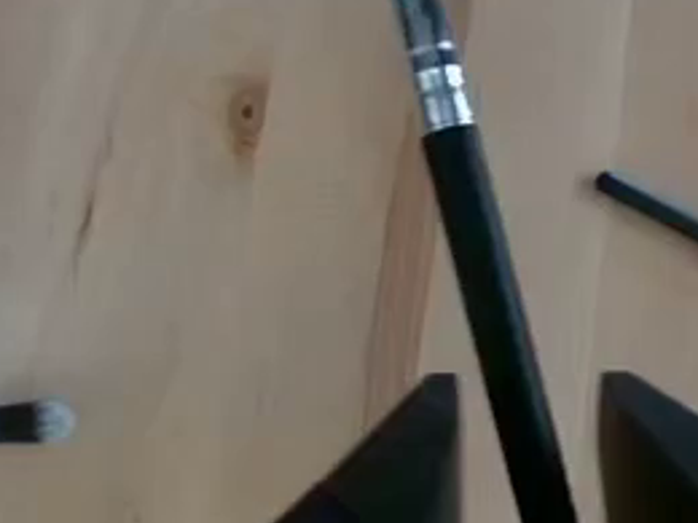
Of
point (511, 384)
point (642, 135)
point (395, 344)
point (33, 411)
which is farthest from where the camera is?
point (642, 135)

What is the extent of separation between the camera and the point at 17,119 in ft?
0.616

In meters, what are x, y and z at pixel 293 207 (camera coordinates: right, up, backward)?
(-0.012, 0.012, -0.198)

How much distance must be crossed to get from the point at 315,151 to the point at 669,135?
94 mm

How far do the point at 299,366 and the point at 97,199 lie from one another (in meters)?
0.055

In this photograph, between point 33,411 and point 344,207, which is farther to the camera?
point 344,207

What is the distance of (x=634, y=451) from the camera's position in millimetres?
86

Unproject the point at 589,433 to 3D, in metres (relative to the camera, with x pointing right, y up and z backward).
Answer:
(0.059, -0.042, -0.207)

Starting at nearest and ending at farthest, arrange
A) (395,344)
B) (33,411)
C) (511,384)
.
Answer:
(511,384) → (33,411) → (395,344)

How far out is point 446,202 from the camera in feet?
0.283

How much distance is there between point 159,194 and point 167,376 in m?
0.039

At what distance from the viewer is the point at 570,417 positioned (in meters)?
0.207

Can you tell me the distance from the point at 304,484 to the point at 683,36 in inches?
5.96

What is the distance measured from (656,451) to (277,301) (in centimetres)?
12.3

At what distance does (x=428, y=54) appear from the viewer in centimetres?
8.7

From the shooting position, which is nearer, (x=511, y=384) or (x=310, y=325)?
(x=511, y=384)

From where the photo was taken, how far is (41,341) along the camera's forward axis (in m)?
0.184

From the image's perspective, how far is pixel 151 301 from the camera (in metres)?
0.189

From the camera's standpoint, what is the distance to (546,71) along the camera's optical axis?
0.708 feet

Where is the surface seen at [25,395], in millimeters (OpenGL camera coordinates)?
(-63, -27, -182)

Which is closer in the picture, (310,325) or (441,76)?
(441,76)

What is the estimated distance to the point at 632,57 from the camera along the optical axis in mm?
222

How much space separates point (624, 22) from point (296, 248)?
0.347 feet
